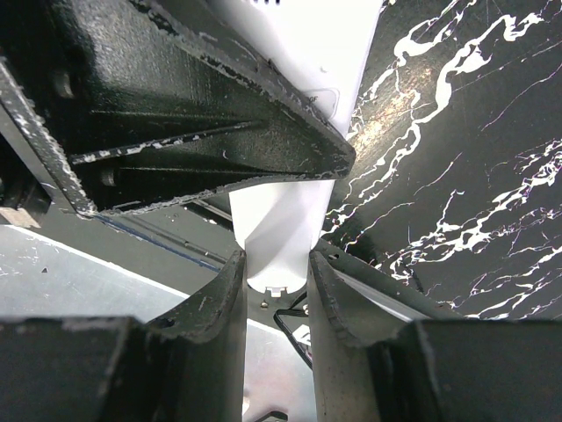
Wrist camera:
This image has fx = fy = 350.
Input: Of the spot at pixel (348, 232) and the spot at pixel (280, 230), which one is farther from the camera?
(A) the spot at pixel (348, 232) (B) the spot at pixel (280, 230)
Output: A
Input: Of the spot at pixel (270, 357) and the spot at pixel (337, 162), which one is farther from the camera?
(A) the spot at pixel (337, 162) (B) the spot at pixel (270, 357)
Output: B
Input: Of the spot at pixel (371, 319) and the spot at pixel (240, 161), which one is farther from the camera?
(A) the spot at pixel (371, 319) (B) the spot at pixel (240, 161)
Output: B
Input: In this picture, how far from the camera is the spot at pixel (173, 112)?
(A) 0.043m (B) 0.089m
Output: B
